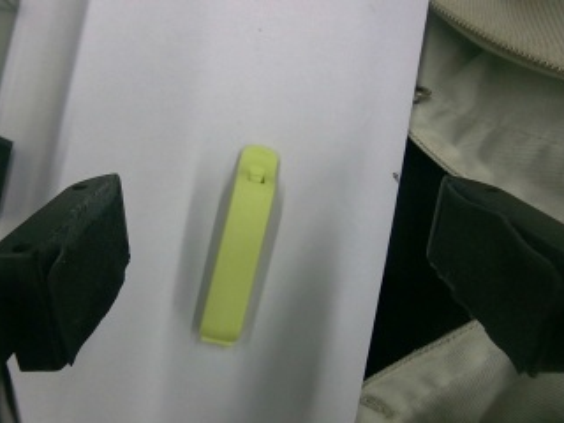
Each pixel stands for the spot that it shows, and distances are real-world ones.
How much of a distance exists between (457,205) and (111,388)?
12.0 cm

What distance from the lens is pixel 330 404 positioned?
0.14 metres

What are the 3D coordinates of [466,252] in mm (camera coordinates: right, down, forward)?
(41, 9, 88)

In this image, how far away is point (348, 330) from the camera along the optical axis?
14.0 centimetres

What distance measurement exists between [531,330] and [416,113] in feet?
0.52

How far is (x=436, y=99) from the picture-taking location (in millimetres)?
217

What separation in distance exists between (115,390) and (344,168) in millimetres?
111

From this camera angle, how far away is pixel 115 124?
0.13 metres

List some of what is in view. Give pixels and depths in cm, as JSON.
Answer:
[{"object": "small yellow-green plastic clip", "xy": [240, 256], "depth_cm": 12.5}, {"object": "light jacket sleeve", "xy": [512, 106], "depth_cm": 19.5}]

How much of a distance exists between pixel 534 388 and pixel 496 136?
0.371 feet

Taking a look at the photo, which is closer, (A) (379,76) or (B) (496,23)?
(A) (379,76)

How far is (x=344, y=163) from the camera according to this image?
14.2cm

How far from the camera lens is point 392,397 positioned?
0.506 feet

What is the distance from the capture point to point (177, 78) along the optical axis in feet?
0.44

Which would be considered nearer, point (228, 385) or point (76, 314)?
point (76, 314)

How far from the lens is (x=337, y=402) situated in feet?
0.45

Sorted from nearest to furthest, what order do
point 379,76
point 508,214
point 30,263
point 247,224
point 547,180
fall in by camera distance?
point 30,263
point 508,214
point 247,224
point 379,76
point 547,180

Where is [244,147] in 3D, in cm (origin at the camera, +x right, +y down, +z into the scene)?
(-1.4, -2.3, 13.6)
